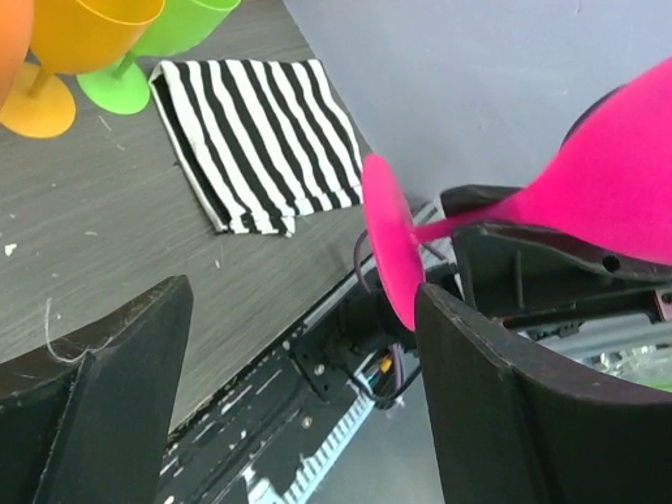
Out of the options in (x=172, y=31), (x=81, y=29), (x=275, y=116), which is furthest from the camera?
(x=275, y=116)

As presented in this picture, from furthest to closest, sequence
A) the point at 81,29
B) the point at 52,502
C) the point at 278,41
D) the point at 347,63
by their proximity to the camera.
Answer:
1. the point at 347,63
2. the point at 278,41
3. the point at 81,29
4. the point at 52,502

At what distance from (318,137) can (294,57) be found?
0.134 meters

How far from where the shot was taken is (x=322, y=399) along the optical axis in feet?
1.752

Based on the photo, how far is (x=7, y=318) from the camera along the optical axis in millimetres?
357

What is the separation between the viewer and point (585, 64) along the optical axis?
25.18 inches

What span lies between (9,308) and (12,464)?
0.362 meters

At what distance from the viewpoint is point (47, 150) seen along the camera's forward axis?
0.418 meters

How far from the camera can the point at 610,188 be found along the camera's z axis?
6.53 inches

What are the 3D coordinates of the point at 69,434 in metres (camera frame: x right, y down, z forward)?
(-0.040, 0.027, 0.074)

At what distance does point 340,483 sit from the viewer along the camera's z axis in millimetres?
520

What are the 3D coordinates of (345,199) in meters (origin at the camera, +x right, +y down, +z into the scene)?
(0.012, -0.069, 0.674)

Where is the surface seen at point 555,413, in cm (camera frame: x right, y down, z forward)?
(2.9, 2.1, 6.9)

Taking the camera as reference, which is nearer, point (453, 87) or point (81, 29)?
point (81, 29)

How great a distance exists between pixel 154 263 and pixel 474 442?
40.4cm

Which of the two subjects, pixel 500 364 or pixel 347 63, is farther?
pixel 347 63

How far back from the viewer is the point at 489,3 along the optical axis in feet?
2.158

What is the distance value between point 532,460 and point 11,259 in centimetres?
40.4

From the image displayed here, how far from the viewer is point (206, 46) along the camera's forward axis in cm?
59.3

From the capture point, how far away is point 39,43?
33.1 cm

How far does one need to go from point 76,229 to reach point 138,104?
15.5cm

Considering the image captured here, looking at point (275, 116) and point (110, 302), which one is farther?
point (275, 116)

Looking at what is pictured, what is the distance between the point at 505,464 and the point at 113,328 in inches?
3.03
